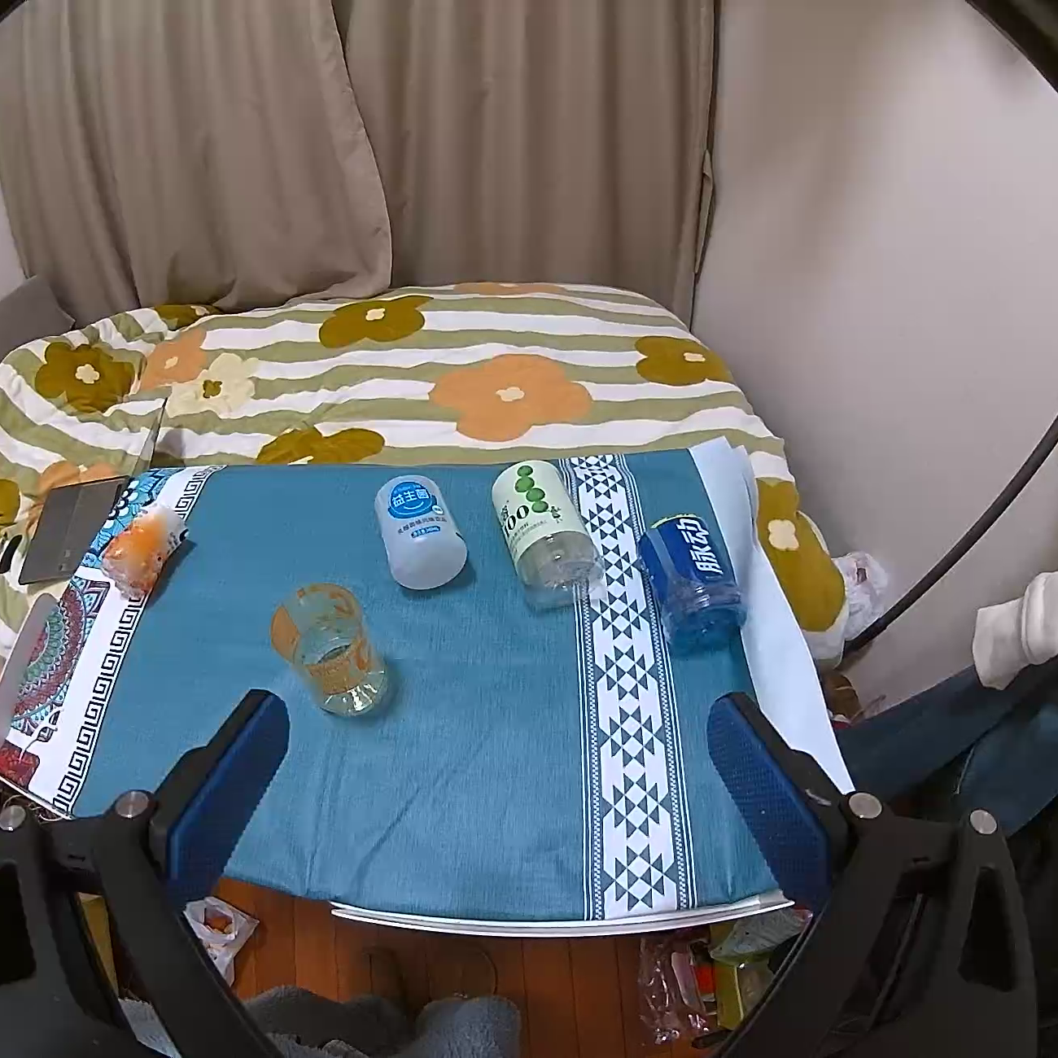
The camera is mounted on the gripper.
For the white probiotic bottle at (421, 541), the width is fifty-three millimetres.
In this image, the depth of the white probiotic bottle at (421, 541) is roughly three hundred sixty-two millimetres.
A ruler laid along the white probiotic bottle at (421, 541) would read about ninety-three millimetres.
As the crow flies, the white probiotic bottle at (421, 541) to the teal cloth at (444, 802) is one hundred eighty-four millimetres.
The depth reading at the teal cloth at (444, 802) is two hundred ninety-two millimetres.
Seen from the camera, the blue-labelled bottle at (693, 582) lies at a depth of three hundred thirty-one millimetres.
